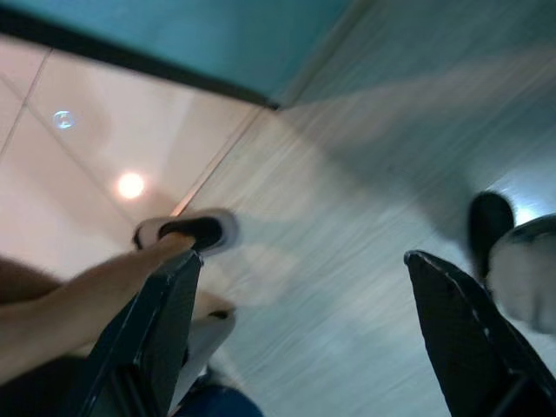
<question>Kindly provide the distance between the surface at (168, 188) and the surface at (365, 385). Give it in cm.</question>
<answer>53.2 centimetres</answer>
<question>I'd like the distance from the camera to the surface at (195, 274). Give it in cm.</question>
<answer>11.0 centimetres</answer>
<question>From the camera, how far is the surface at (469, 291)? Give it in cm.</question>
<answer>8.3 centimetres</answer>
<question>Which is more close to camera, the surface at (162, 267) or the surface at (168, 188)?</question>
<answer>the surface at (162, 267)</answer>
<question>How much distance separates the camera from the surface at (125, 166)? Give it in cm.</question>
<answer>75.5 centimetres</answer>
